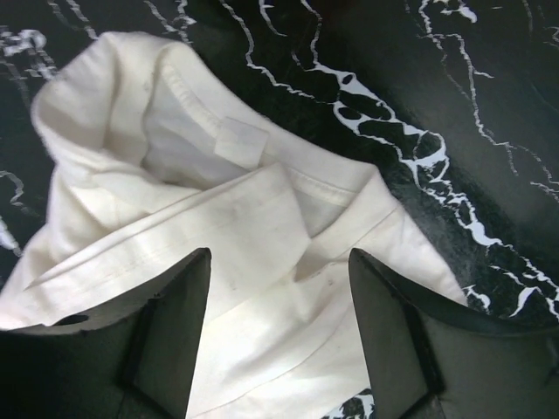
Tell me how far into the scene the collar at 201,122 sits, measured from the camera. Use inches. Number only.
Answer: 8.7
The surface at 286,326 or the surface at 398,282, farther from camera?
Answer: surface at 286,326
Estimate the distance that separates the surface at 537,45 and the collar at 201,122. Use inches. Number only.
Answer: 7.7
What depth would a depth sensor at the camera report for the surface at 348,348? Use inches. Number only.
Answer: 9.1
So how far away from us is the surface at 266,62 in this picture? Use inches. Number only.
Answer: 8.2
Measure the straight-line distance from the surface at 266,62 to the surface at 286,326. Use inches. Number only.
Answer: 6.9
